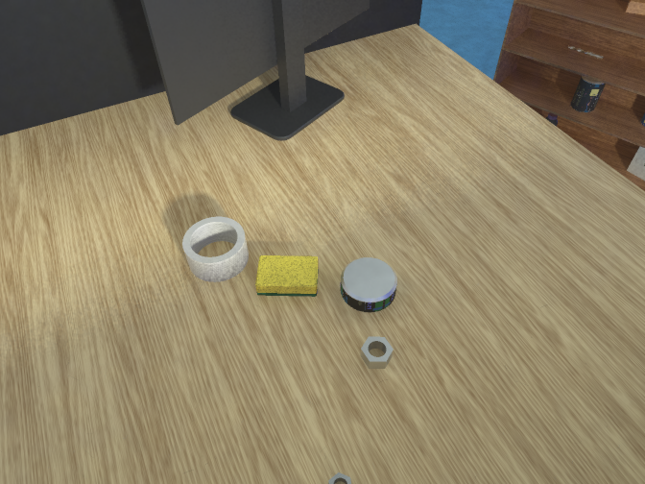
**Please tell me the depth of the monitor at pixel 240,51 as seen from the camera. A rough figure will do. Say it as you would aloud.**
nine hundred thirty-six millimetres

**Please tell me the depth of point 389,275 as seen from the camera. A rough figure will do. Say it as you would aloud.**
seven hundred seventy millimetres

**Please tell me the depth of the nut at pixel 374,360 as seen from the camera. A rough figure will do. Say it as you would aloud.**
six hundred ninety-two millimetres

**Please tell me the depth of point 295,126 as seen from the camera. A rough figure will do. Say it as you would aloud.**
one thousand sixty-five millimetres

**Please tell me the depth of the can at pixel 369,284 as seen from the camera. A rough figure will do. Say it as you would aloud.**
seven hundred fifty-eight millimetres

